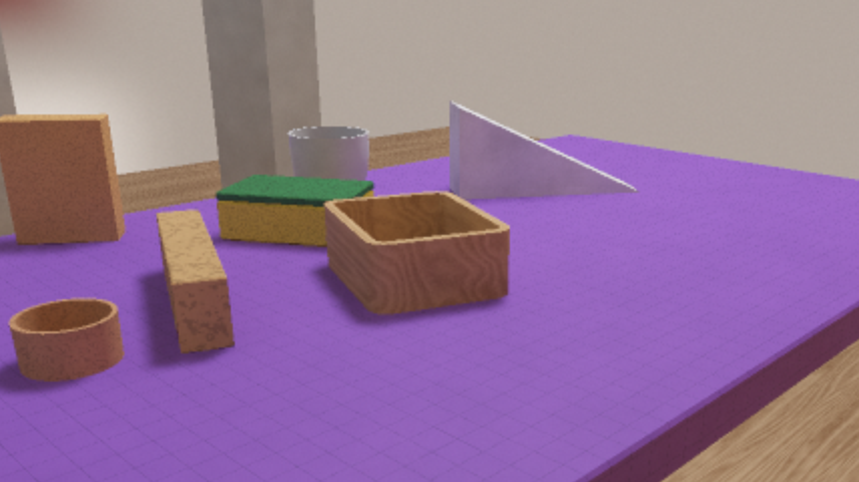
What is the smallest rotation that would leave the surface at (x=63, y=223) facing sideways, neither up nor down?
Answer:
0 deg.
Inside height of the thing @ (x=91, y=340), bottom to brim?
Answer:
0.020 m.
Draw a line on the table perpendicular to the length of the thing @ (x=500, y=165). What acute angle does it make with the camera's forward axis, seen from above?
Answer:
9 deg.
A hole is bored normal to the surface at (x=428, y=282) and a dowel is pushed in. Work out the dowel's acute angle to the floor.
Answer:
0 deg.
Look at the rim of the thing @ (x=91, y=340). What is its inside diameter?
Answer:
0.043 m.
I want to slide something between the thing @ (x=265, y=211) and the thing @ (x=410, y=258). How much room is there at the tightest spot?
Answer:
0.022 m.
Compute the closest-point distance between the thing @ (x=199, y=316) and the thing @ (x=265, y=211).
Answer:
0.056 m.
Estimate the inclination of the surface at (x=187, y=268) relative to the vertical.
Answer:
90 deg.
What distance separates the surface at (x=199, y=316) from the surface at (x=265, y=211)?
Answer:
0.195 m.
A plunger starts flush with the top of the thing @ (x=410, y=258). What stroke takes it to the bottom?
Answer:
0.036 m.
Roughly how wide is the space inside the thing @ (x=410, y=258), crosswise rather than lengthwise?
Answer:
0.079 m.
